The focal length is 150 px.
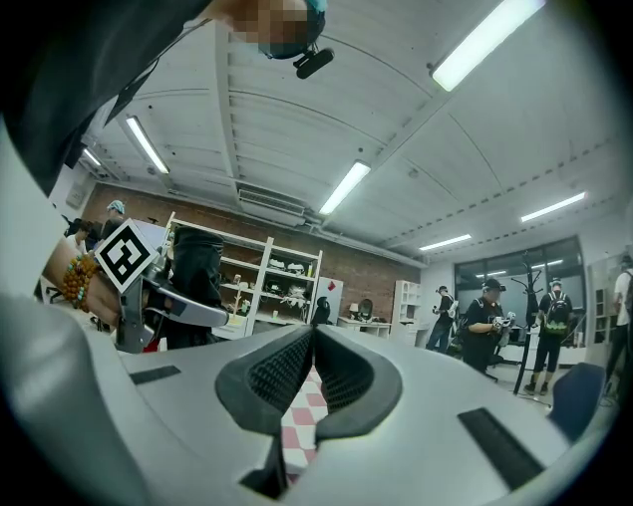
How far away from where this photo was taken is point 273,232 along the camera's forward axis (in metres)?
3.50

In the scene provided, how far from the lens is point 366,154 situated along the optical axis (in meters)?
1.69

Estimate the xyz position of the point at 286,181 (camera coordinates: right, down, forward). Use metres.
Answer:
(-0.531, -1.266, 2.495)

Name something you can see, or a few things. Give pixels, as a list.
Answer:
- umbrella (196, 281)

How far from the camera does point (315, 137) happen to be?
160.4 centimetres

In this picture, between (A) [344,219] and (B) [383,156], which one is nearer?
(B) [383,156]

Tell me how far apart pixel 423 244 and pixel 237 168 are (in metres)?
4.71

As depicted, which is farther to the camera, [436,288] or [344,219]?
[436,288]

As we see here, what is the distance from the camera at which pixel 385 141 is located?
1.45 metres

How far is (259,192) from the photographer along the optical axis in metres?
2.68

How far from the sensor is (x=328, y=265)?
12.199 ft

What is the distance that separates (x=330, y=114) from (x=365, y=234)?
3.06m

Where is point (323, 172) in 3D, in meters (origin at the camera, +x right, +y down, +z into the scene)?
(0.108, -1.243, 2.162)

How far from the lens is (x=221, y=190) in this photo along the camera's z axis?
2.86 m

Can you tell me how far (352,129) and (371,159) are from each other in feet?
1.64

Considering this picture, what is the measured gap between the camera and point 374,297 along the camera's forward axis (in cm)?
387.0

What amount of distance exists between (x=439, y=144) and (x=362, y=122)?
0.94m

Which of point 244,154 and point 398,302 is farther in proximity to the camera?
point 398,302
